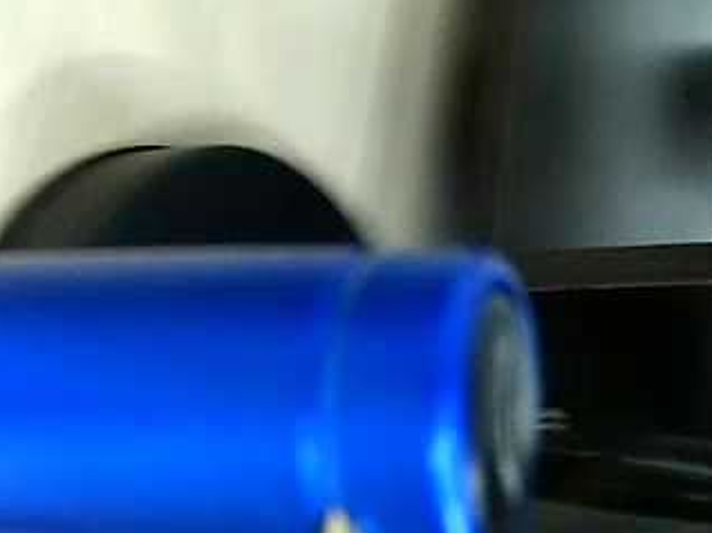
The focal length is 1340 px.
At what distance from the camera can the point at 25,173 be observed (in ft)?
0.879

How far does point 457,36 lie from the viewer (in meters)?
0.429

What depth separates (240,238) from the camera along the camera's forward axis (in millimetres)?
288

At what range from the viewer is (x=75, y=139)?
0.281 m

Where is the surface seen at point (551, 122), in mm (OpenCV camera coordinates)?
(60, -45, 407)

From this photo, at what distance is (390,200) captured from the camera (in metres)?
0.387

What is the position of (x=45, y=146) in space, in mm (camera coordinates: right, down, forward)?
(-66, -26, 274)

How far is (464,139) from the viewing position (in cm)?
42.6

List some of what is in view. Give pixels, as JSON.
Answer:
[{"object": "blue pen", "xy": [83, 397]}]

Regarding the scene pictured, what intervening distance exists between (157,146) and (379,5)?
0.113 metres

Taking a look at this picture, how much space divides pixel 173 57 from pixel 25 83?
50mm

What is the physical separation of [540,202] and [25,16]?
0.183 meters

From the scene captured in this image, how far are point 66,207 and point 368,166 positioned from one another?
0.445ft

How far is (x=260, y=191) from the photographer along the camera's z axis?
0.293m

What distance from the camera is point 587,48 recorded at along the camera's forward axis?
0.433m
